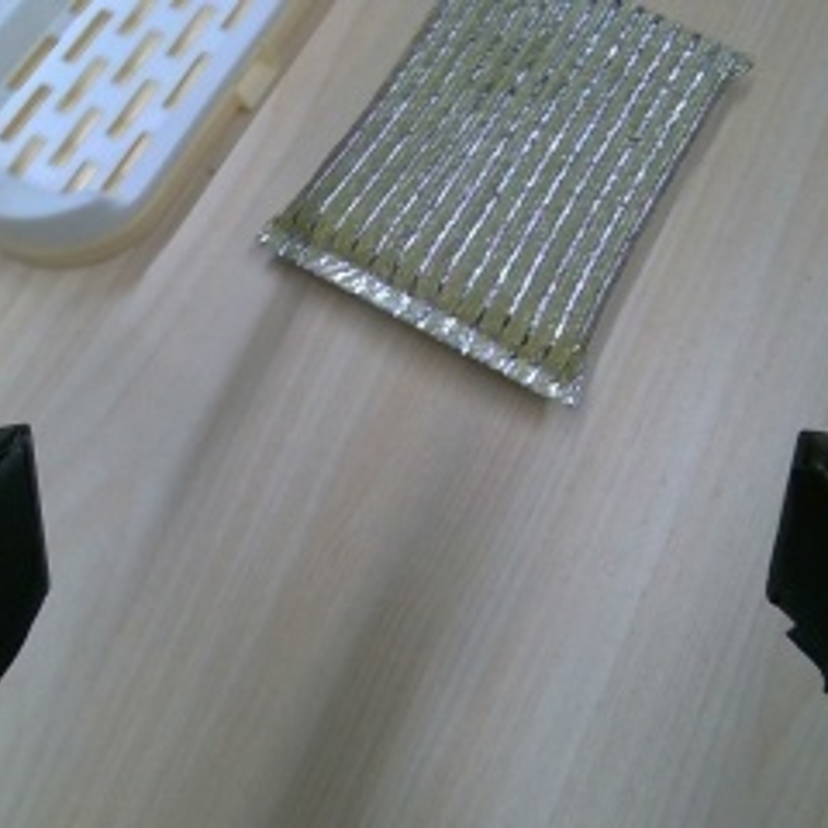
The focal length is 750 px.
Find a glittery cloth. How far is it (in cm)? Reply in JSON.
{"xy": [467, 215], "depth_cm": 21.0}
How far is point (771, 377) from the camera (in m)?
0.206
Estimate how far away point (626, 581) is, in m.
0.190
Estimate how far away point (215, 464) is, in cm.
20.0
